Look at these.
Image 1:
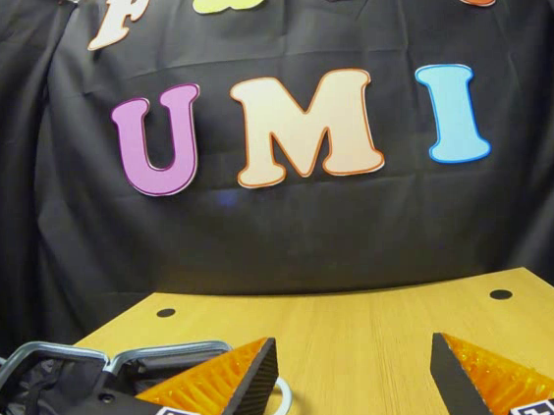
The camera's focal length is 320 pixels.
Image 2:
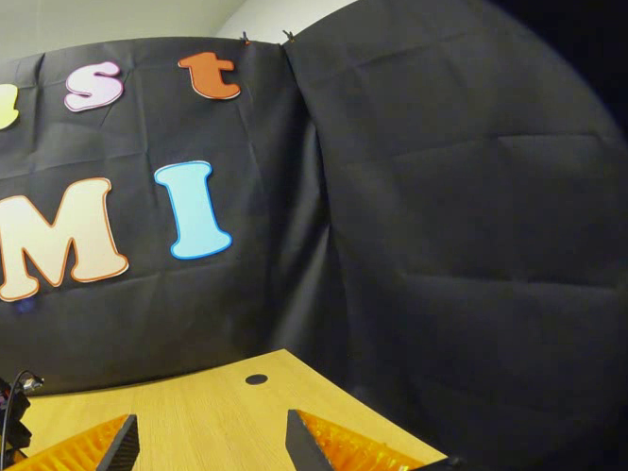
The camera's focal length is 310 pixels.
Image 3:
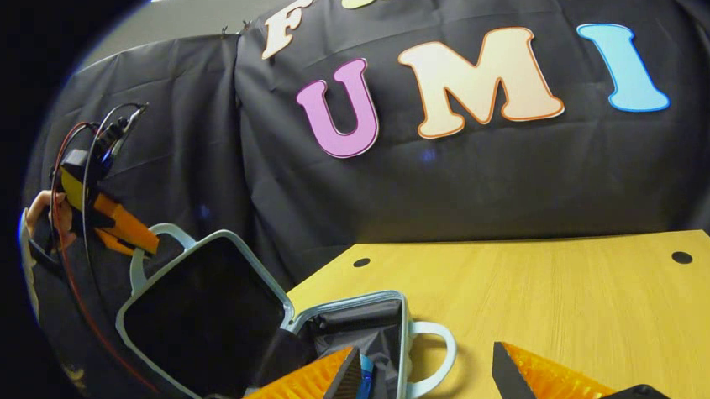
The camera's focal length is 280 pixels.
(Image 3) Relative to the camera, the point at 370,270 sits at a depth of 755 mm.
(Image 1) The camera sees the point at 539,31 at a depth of 625 mm.
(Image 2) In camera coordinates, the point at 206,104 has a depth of 924 mm.
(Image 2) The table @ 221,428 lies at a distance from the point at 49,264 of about 618 mm.
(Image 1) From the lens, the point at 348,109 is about 753 mm away.
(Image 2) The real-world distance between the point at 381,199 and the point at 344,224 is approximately 183 mm.
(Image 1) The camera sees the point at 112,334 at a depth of 688 mm.
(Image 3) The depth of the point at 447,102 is 638 mm.
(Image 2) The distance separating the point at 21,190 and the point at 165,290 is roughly 534 mm.
